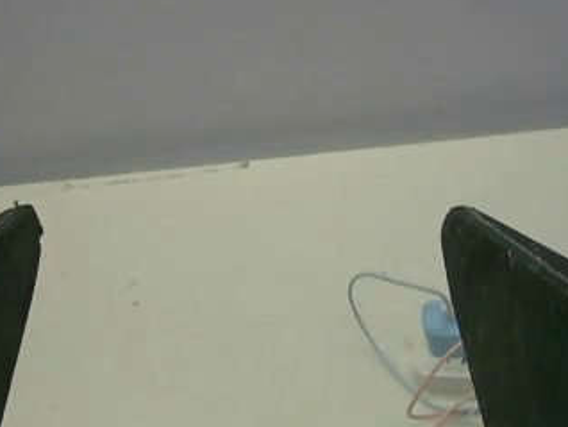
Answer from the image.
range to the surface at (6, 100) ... 850 mm
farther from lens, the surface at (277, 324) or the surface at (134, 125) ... the surface at (134, 125)
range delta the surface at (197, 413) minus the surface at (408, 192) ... -136 mm
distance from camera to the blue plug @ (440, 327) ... 532 mm
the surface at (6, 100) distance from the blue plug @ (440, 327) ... 603 mm
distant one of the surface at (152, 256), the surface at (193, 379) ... the surface at (152, 256)
